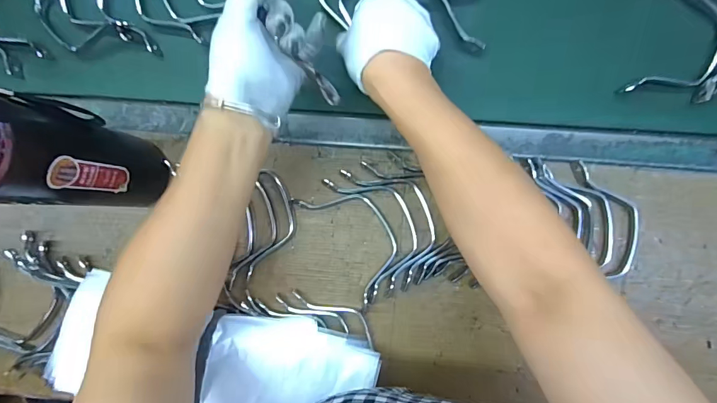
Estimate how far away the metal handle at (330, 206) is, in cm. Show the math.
Edges: (293, 199), (366, 305)
True size: about 14.0 cm
Apparent size = sqrt((366 - 293)^2 + (305 - 199)^2) = 129 px
Focal length: about 390 px
Depth = focal length * true size / apparent size = 390 * 14.0 / 129 = 42.3 cm
